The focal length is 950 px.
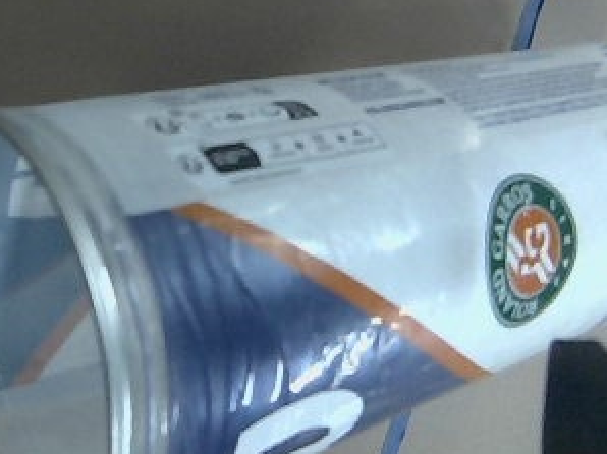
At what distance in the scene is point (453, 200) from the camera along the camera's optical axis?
177 mm

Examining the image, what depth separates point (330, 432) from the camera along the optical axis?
0.167m

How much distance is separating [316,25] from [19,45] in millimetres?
81

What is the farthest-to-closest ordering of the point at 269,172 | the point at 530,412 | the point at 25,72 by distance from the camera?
1. the point at 530,412
2. the point at 25,72
3. the point at 269,172

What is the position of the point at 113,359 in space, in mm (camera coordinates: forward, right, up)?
(130, -26, -18)

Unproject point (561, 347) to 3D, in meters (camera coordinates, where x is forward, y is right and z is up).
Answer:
(0.149, 0.038, -0.017)

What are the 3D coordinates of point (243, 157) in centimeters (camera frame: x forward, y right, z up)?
(15.4, -1.0, 1.1)

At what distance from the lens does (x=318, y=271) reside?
6.05 inches

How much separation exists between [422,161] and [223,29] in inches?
2.45

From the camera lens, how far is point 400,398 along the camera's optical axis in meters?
0.177

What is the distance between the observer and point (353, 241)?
0.159 metres

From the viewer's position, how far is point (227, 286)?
0.466 ft

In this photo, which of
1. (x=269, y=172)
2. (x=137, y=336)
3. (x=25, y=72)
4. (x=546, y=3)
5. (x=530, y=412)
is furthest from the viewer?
(x=530, y=412)

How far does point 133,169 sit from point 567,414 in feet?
0.235

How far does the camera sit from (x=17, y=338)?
17.2cm

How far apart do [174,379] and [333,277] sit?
1.32 inches

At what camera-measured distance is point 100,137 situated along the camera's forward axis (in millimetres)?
143

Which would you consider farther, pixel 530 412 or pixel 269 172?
pixel 530 412

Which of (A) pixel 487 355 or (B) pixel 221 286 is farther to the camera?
(A) pixel 487 355

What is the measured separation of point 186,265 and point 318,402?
35mm

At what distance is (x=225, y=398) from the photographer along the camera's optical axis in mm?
141
